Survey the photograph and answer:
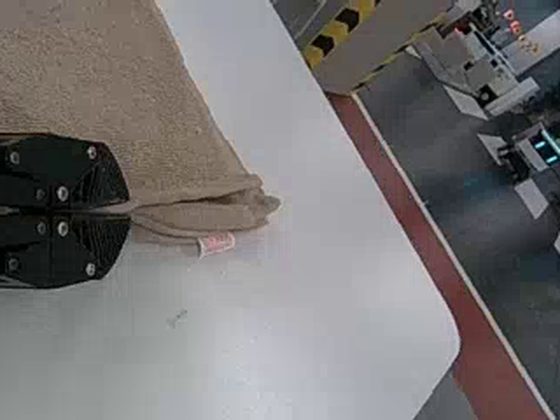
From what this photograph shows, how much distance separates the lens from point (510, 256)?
12.554 feet

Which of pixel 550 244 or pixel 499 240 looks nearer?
pixel 499 240

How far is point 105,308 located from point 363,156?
8.532 feet

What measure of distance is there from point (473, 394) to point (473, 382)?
0.08 m

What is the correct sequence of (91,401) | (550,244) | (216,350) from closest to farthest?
1. (91,401)
2. (216,350)
3. (550,244)

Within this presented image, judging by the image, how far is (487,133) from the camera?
6.52 metres

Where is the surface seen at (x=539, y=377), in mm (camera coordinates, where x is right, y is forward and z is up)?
(1836, 2801, -1185)

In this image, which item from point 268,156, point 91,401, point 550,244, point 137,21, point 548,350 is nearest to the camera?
point 91,401

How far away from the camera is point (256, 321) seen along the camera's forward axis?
250 millimetres

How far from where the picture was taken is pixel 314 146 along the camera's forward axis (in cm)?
41.7

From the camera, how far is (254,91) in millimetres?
392

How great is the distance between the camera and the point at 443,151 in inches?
162.70

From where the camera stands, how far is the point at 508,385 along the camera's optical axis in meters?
2.42

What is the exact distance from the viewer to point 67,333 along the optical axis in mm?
173

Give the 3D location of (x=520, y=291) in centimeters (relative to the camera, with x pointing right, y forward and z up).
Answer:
(212.0, 348.1, -71.9)

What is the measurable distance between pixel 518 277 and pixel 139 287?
4.20 m

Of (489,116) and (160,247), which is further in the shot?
(489,116)

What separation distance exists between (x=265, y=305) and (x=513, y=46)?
13773 mm

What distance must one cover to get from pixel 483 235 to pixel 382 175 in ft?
4.96

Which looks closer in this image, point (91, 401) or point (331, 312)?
point (91, 401)

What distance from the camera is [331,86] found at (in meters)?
2.68

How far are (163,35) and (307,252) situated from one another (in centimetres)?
21.1

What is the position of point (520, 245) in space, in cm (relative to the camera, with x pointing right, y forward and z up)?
(260.0, 426.9, -38.8)
